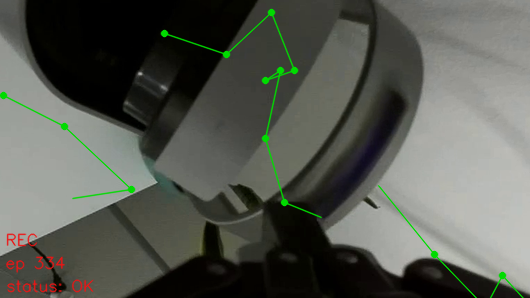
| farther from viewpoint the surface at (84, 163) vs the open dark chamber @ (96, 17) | the surface at (84, 163) |
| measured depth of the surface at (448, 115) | 0.702 m |
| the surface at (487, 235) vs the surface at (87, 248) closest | the surface at (487, 235) |
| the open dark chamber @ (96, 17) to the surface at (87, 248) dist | 0.984 m |
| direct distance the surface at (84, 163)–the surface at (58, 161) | 0.038 m |
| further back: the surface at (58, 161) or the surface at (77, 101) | the surface at (58, 161) |
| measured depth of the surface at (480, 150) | 0.682 m |
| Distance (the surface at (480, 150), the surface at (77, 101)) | 0.565 m |
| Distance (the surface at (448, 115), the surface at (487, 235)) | 0.167 m |
